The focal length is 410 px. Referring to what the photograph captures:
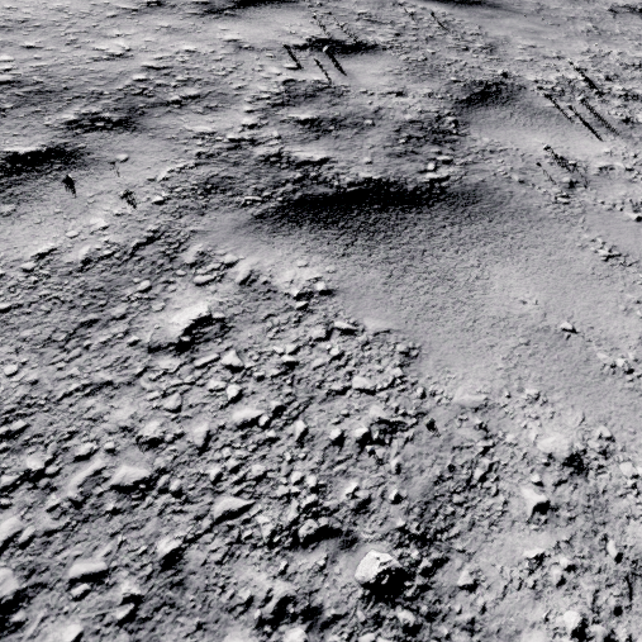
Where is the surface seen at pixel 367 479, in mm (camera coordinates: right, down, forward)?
(121, 402, 1032)

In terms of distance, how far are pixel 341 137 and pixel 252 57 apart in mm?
1062

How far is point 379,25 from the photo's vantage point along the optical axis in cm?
342

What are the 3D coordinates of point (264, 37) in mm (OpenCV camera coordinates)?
(-404, -2035, 2893)

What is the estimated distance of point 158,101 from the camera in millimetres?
2128

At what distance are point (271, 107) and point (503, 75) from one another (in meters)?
2.02

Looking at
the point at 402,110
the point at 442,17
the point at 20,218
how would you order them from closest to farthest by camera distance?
the point at 20,218, the point at 402,110, the point at 442,17

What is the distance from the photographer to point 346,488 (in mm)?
1014

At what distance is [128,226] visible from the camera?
1.51 metres

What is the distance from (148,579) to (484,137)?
8.40 ft

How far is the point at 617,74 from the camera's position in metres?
3.48

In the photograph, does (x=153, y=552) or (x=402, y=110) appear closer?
(x=153, y=552)

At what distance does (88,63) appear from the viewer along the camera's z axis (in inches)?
91.6

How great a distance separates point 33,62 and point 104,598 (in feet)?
8.92

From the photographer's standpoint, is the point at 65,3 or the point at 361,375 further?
the point at 65,3

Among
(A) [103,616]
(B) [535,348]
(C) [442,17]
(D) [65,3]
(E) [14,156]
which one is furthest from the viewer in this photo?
(C) [442,17]

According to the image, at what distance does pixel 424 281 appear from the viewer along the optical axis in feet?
4.90

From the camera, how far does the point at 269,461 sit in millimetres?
1037

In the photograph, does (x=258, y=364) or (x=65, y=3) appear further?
(x=65, y=3)

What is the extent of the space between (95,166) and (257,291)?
0.98 metres

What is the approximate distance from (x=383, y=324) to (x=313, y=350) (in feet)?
0.84

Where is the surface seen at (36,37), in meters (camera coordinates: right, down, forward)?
(-1.74, -1.74, 2.51)

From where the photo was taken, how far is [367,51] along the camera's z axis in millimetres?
3012
